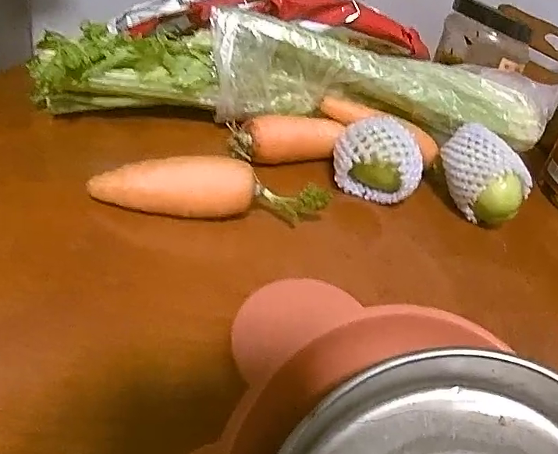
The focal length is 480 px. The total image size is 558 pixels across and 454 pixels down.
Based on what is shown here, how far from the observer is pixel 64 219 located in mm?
242

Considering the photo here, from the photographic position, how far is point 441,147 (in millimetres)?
355

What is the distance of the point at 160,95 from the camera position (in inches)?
12.75

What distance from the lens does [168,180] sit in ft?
0.800

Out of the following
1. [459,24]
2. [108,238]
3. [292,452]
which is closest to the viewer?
[292,452]

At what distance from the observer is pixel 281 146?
0.999 feet

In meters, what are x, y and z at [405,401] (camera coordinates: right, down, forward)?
(0.041, 0.053, 0.142)

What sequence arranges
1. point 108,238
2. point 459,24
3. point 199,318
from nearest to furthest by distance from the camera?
point 199,318
point 108,238
point 459,24

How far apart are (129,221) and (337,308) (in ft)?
0.464

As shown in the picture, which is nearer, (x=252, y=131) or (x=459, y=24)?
(x=252, y=131)

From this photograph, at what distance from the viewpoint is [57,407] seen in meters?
0.156

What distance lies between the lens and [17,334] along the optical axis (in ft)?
0.586

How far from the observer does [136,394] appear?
0.553 feet

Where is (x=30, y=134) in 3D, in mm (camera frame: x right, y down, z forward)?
(-173, -78, 312)

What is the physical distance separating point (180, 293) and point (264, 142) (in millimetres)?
124

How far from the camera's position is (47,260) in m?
0.216

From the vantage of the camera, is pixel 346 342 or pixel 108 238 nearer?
pixel 346 342

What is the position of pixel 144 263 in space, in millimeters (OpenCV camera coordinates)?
(-64, 16, 226)

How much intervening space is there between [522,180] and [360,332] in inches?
8.85

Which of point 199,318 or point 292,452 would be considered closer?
point 292,452

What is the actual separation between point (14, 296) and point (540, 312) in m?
0.296

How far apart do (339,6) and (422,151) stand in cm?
14.1

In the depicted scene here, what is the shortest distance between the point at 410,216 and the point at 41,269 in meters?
0.224
